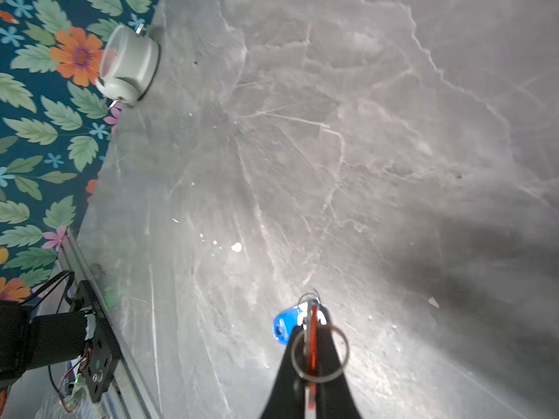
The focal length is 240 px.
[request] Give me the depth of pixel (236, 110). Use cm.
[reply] 28.7 cm
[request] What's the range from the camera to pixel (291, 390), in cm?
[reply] 6.4 cm
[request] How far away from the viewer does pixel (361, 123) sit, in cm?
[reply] 17.8 cm
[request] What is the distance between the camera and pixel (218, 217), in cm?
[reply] 27.2 cm
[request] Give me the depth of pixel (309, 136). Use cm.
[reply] 21.0 cm
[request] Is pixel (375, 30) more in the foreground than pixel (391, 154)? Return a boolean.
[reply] false
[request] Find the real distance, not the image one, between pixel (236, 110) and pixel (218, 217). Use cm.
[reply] 12.1 cm
